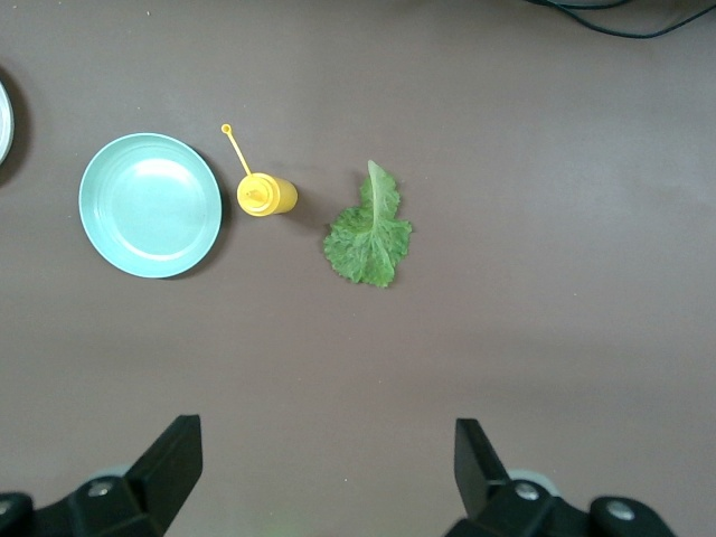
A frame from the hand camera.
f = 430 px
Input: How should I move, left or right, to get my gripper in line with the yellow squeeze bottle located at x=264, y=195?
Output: left
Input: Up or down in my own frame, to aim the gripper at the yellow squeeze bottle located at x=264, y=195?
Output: up
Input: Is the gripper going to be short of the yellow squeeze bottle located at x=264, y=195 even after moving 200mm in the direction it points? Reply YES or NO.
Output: YES
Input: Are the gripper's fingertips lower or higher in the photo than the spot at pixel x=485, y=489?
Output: higher
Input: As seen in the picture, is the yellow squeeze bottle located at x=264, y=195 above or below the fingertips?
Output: above
